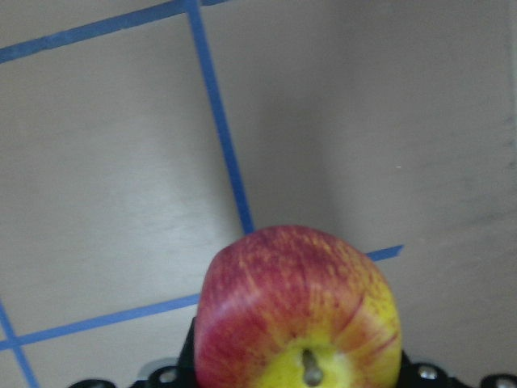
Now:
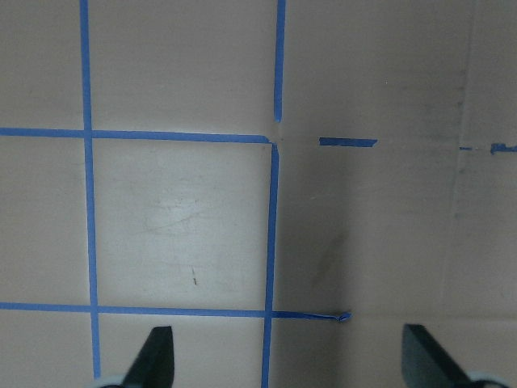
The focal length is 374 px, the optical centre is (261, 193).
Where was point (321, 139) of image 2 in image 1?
hidden
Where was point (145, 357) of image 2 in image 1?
on the gripper
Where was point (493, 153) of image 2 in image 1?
out of view
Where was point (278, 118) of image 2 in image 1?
hidden
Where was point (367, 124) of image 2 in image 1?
[388, 227]
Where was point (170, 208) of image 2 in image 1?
out of view
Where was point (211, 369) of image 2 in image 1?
out of view
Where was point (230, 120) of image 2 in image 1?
hidden
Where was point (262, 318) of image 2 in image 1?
out of view
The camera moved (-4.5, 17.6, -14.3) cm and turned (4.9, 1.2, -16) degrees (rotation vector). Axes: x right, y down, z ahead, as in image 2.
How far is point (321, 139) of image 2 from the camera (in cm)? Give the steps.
In image 1: hidden, so can't triangulate
Depth by eye ~ 47.8 cm
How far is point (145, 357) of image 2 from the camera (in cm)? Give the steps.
In image 1: it moves with the camera, so can't triangulate
Depth by eye ~ 12.0 cm
